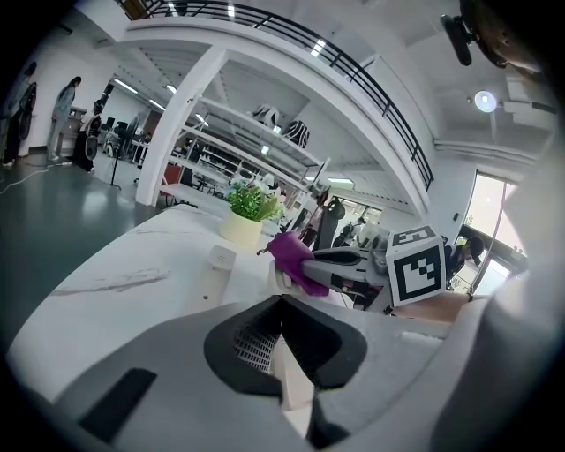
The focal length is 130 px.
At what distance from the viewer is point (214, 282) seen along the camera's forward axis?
0.175 metres

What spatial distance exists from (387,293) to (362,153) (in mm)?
3150

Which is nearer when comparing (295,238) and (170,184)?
(295,238)

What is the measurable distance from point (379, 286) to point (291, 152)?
210.0 centimetres

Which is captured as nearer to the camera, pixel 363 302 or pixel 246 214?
pixel 363 302

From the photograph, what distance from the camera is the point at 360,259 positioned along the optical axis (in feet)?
0.581

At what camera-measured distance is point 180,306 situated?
135 mm

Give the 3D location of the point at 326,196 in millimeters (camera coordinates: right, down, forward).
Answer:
(738, -486, 2031)

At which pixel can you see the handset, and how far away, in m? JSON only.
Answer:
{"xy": [217, 265], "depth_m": 0.190}

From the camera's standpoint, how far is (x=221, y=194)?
14.901ft

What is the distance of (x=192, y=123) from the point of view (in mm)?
4562

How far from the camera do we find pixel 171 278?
0.163 m

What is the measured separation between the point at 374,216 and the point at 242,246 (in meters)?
4.581

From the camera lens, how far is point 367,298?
0.476 feet

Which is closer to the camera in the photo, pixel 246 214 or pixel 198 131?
pixel 246 214

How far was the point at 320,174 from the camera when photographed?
174.7 centimetres

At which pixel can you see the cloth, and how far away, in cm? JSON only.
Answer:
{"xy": [290, 254], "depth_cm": 22.2}

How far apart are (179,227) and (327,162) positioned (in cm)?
192.6

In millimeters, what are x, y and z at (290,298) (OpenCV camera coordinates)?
(8, 58, 99)
